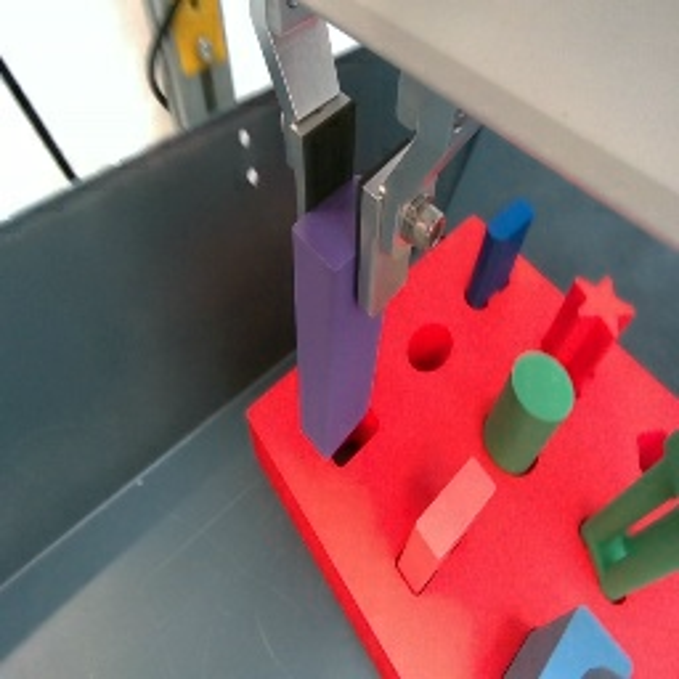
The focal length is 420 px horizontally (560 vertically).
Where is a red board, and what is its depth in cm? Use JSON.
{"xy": [521, 563], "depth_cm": 22.5}
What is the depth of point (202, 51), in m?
0.263
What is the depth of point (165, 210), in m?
0.243
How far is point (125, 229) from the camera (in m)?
0.233
